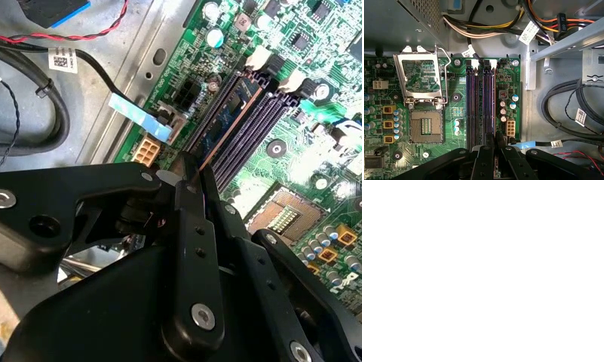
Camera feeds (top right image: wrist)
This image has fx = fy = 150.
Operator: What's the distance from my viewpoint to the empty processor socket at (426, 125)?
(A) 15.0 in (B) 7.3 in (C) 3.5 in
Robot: B
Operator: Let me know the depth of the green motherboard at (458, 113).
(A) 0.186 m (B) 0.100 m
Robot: A
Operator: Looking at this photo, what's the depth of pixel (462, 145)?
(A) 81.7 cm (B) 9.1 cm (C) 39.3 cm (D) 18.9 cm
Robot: D
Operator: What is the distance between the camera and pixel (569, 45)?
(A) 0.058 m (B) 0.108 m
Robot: B
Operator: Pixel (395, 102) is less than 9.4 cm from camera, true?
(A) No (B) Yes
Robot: A
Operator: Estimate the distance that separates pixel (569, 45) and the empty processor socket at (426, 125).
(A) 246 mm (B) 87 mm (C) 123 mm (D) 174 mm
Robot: D
